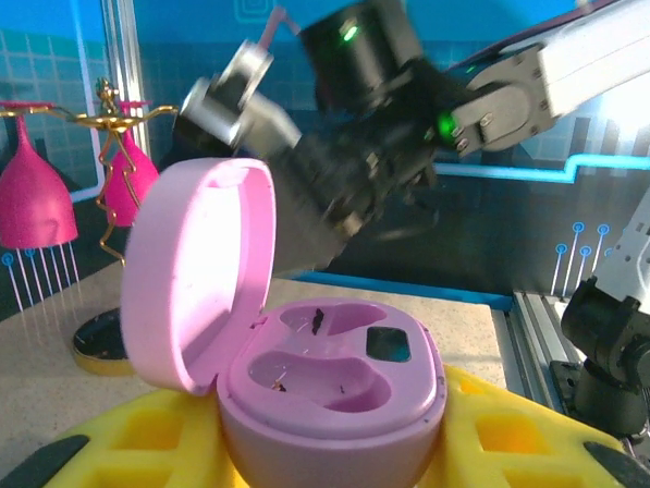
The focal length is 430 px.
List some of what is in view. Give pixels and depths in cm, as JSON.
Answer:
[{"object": "open case", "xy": [327, 380], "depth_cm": 7.9}]

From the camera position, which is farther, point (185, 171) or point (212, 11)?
point (212, 11)

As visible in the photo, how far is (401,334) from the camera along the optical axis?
0.295 feet

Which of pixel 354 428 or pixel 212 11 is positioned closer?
pixel 354 428

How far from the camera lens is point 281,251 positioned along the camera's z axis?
205mm

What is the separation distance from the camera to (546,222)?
68.5 centimetres

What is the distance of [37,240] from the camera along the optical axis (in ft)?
1.64

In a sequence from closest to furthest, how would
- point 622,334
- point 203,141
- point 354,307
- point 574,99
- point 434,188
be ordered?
point 354,307, point 203,141, point 574,99, point 622,334, point 434,188

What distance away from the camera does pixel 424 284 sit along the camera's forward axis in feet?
2.55

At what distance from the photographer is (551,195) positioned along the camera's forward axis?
26.41 inches

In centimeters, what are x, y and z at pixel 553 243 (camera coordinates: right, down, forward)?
(37.7, -0.1, 69.2)

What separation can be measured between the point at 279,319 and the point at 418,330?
0.03 meters

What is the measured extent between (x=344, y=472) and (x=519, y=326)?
66.0 cm

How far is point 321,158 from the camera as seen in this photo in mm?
235

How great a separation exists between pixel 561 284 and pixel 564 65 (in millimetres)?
524

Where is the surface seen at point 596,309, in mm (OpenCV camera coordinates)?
(254, 62, 393)

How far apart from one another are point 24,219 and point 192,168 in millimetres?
536

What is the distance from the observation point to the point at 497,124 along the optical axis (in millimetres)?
271
